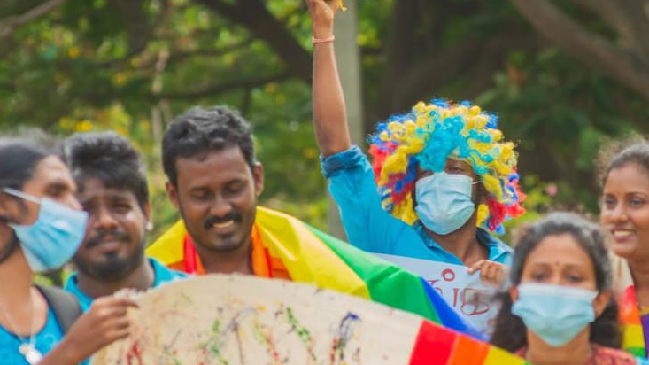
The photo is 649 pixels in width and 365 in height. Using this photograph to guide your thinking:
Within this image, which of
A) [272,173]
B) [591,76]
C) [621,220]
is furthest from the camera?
[272,173]

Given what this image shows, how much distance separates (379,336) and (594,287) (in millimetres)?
594

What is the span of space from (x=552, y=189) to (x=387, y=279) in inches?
601

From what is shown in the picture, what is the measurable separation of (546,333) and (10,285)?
1.35 metres

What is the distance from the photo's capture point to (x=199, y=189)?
8.97 meters

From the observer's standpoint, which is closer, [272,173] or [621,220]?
[621,220]

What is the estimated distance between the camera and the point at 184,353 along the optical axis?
26.3ft

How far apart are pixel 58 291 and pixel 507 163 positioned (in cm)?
376

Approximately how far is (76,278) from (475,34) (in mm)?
19840

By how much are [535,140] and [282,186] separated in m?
8.92

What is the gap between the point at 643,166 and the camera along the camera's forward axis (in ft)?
33.2

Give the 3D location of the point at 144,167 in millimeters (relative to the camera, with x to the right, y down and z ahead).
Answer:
(-508, -41, 8602)

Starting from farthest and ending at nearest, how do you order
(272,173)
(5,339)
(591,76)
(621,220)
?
(272,173), (591,76), (621,220), (5,339)

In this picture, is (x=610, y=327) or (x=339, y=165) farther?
(x=339, y=165)

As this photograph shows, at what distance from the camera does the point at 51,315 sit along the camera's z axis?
25.3 ft

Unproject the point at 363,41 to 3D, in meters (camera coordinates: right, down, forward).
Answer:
(0.45, -1.63, 35.04)

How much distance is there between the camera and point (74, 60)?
1119 inches

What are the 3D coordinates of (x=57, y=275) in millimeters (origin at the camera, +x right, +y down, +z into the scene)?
(-1659, 582, 18958)

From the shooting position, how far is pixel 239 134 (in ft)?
30.1

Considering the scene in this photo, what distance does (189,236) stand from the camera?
964cm

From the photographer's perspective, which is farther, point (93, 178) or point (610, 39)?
point (610, 39)

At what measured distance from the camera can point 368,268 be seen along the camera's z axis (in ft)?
31.1

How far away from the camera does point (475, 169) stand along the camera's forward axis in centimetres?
1108
